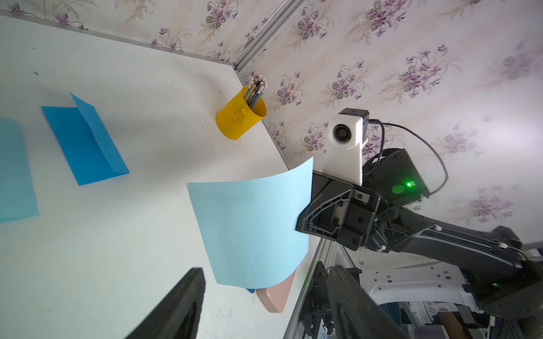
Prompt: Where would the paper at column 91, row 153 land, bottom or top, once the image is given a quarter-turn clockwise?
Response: Top

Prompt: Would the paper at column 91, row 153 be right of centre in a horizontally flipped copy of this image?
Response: Yes

